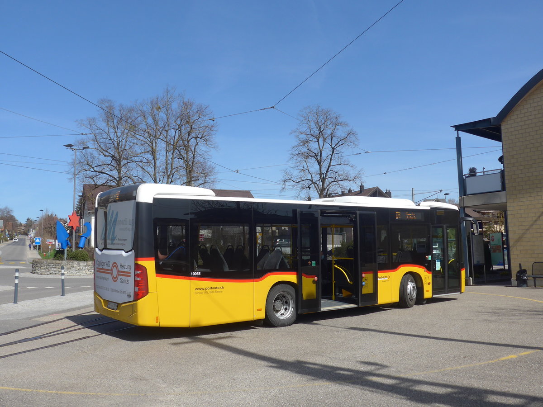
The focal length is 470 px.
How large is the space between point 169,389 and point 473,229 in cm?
1348

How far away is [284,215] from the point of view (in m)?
10.2

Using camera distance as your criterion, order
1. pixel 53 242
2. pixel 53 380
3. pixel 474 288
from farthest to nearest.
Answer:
pixel 53 242, pixel 474 288, pixel 53 380

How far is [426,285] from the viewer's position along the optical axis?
13.1 metres

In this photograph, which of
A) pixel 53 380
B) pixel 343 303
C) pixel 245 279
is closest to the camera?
pixel 53 380

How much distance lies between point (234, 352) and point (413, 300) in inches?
270

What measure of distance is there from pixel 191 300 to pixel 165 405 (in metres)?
3.69

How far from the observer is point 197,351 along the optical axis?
769 cm

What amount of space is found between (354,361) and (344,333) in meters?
2.23

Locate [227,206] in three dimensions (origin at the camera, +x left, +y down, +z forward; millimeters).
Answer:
(871, 68, 9359)

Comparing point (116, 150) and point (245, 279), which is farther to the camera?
point (116, 150)

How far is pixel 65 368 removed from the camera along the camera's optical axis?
21.8ft

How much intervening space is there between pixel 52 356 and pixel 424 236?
9.87 metres

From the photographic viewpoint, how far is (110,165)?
41000mm

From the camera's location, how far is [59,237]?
29812 millimetres

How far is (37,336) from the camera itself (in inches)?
360

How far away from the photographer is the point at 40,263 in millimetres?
29578

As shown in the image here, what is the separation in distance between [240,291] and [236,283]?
0.19 meters

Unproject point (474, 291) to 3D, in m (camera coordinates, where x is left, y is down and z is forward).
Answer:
(-7.53, 3.26, 17.36)

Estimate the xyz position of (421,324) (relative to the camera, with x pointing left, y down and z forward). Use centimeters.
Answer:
(-317, 257, 993)

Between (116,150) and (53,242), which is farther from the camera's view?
(53,242)

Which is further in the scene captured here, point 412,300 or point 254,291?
point 412,300

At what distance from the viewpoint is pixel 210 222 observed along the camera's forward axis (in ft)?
29.8
